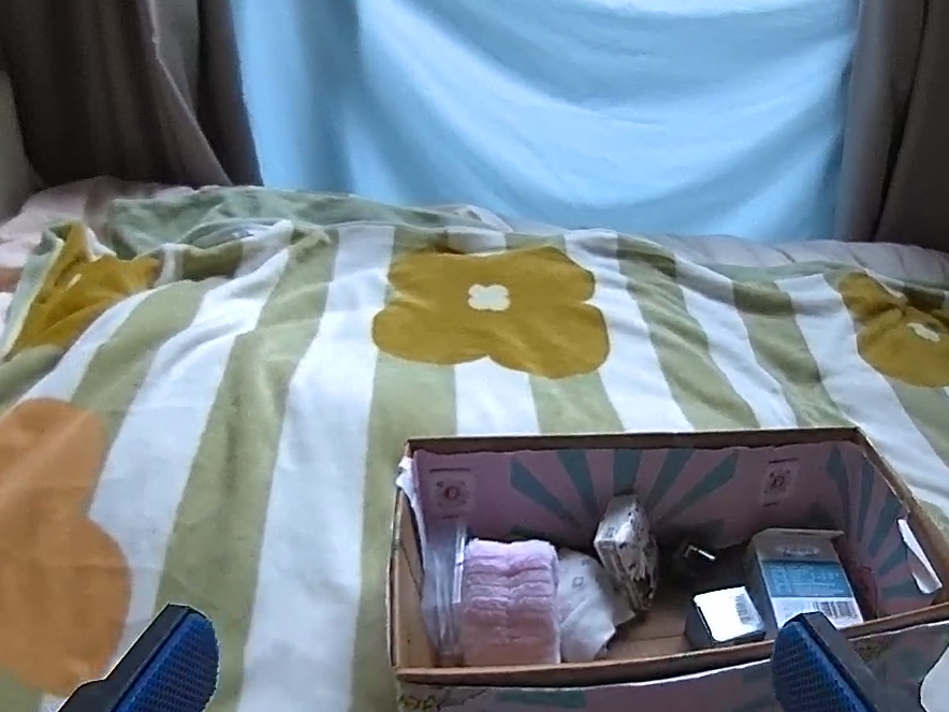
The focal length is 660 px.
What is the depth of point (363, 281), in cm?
72.2
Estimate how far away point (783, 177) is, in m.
1.063
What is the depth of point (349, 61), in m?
1.025
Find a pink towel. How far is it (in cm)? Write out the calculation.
Location: (505, 585)
Edge pixels: (461, 604), (554, 600)
Apparent size = √((554 - 461)² + (604 - 600)²) = 93 px
Real size ≈ 5.3 cm
Distance from the camera = focal length × real size / apparent size = 660 × 5.3 / 93 = 37.6 cm
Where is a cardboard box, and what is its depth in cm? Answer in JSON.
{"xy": [647, 707], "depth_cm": 29.1}
